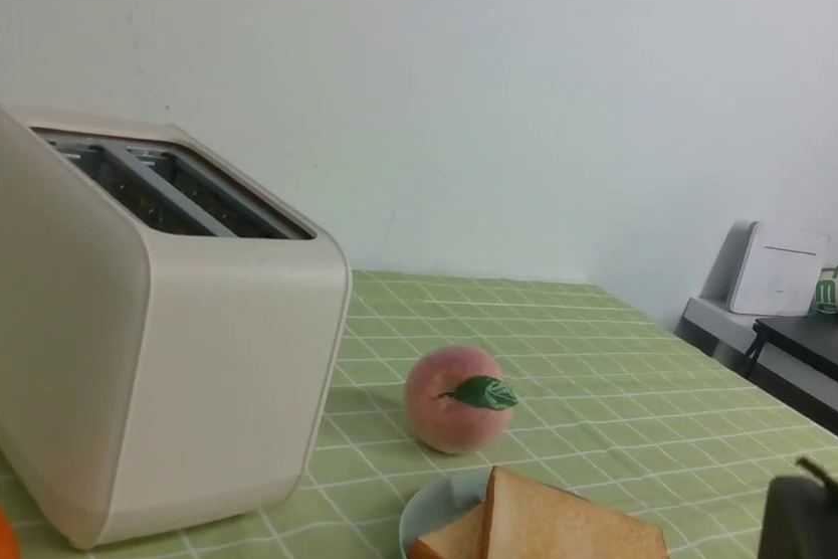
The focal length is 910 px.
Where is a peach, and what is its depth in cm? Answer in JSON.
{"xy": [458, 397], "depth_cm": 62.4}
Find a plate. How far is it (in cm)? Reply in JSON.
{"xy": [453, 496], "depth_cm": 57.9}
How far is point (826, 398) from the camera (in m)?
1.281
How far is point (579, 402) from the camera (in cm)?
82.0
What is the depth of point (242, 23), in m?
0.765
